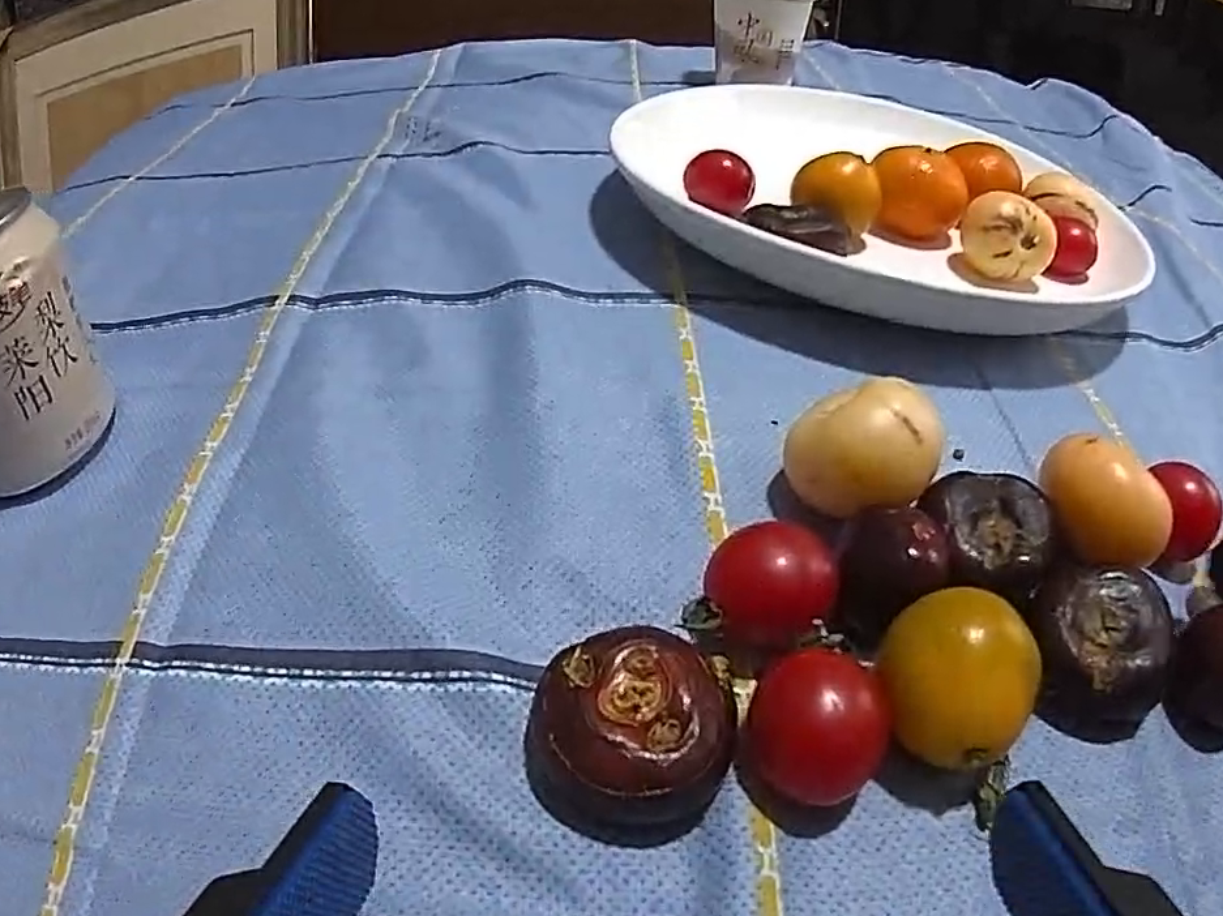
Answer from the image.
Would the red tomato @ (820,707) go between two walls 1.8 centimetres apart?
nope
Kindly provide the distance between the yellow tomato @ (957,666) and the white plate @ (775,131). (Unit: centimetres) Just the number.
35.4
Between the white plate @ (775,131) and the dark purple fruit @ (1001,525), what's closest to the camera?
dark purple fruit
